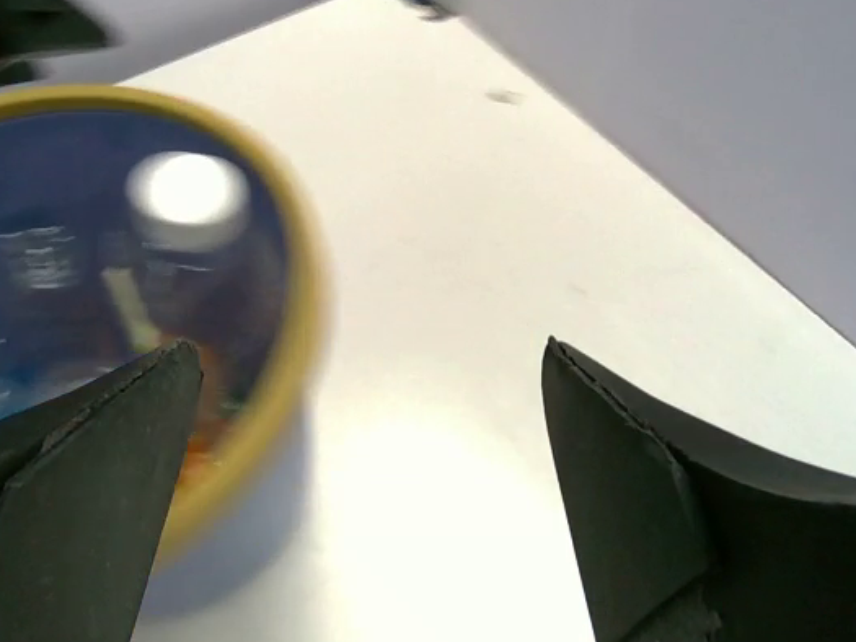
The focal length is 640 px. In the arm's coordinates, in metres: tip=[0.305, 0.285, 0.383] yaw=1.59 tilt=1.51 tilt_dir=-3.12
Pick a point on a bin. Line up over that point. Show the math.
Bin: at (304, 284)
Where the gripper would land: (367, 609)
Error right in the picture ≈ -0.029 m
Error up in the picture ≈ 0.082 m
Picture right, in the arm's axes = (cos(yaw), sin(yaw)) = (cos(1.59), sin(1.59)) = (-0.019, 1.000)
Picture up, in the arm's axes = (-sin(yaw), cos(yaw)) = (-1.000, -0.019)
Move = error right × picture right + error up × picture up = -0.029 × (-0.019, 1.000) + 0.082 × (-1.000, -0.019) = (-0.081, -0.031) m
Target = tip + move = (0.305, 0.285) + (-0.081, -0.031) = (0.224, 0.254) m
Distance to move = √((-0.081)² + (-0.031)²) = 0.087 m
Lined up before moving (within 0.02 m)? 0.087 ≥ 0.02, so no
